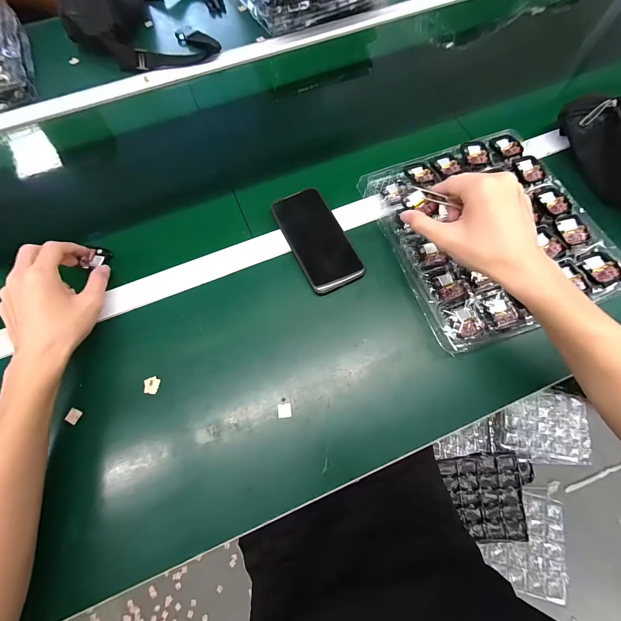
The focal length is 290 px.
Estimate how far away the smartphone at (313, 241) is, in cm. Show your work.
Opposite edges: (292, 195), (343, 286)
True span parallel to the image plane: about 14.9 cm
Span in pixels = sqrt((343 - 292)^2 + (286 - 195)^2) = 104 px
Distance = focal length * true span / span in pixels = 290 * 14.9 / 104 = 41.5 cm
